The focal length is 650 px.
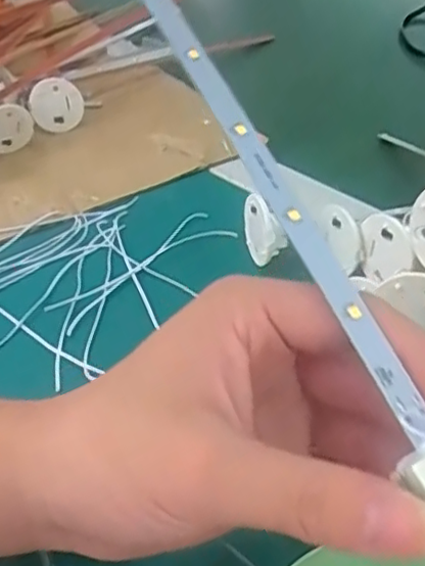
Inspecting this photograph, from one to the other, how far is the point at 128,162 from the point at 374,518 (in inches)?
13.63

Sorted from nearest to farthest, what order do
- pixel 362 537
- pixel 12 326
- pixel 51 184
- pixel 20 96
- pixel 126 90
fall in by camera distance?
pixel 362 537 < pixel 12 326 < pixel 51 184 < pixel 20 96 < pixel 126 90

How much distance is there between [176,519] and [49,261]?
25.2 cm

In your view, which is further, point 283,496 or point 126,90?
point 126,90

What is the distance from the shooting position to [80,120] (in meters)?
0.511

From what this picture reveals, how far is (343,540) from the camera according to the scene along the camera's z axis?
0.146 metres

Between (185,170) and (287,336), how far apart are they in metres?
0.282

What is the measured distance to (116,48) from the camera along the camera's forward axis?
648mm

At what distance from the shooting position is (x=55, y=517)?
17.8cm

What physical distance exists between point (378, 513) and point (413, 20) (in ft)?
2.133

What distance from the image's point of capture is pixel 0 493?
185 millimetres

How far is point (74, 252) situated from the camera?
0.387m

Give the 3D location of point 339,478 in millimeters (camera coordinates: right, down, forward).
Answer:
(29, 45, 148)

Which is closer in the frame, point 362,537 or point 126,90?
point 362,537

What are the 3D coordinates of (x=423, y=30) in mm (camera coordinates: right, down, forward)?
(215, -256, 666)

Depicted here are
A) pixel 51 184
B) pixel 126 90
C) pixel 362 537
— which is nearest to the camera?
pixel 362 537

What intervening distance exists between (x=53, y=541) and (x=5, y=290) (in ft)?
0.659

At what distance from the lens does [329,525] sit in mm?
147

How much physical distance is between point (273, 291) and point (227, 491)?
5.9cm

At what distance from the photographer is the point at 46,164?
46.2 centimetres

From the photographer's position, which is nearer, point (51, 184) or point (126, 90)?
point (51, 184)

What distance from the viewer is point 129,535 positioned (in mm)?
166

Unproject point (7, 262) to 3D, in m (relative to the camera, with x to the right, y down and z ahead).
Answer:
(-0.121, -0.012, 0.386)
